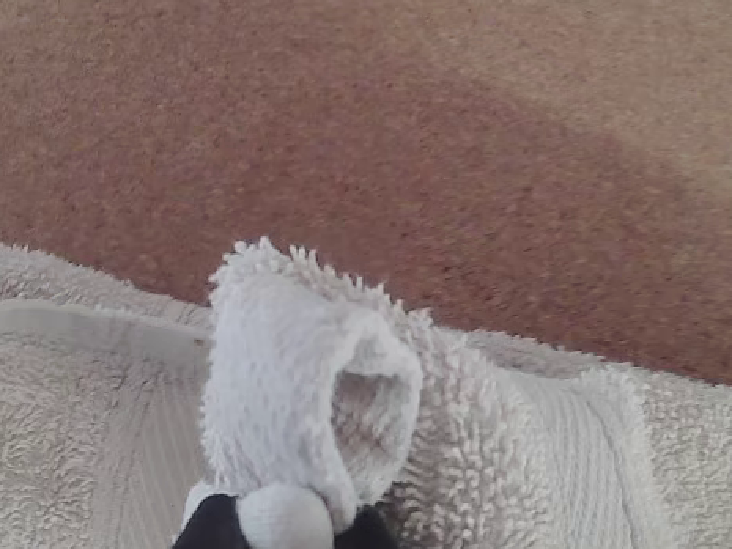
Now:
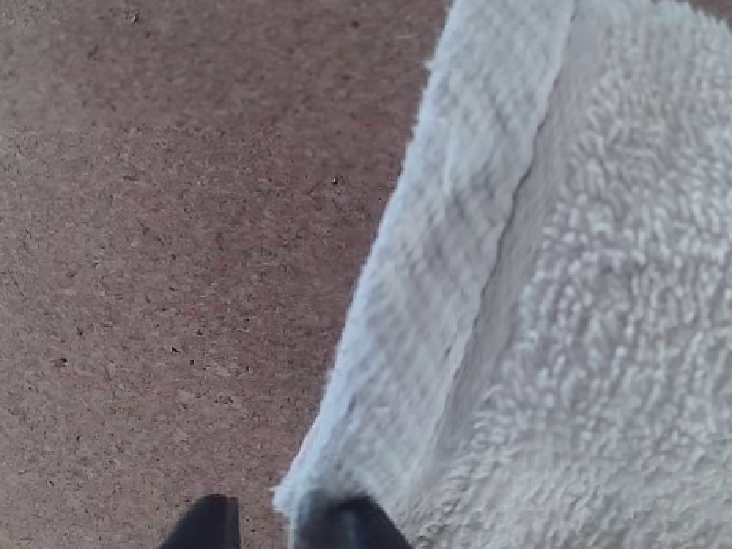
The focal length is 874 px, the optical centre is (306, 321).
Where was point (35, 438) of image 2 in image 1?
out of view
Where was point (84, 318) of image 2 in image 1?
out of view
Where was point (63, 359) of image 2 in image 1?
out of view
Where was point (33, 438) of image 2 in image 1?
out of view
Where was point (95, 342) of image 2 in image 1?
out of view
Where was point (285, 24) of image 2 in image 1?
out of view
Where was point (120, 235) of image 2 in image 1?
out of view
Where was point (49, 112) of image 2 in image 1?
out of view
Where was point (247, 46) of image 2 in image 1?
out of view
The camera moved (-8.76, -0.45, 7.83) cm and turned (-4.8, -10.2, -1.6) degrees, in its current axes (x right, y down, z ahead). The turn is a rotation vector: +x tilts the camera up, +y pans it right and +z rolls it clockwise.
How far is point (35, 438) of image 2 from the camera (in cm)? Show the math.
Same point in image 1: out of view, so can't triangulate
Depth ≈ 17.1 cm
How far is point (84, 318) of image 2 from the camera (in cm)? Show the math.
Same point in image 1: out of view, so can't triangulate
Depth ≈ 16.6 cm
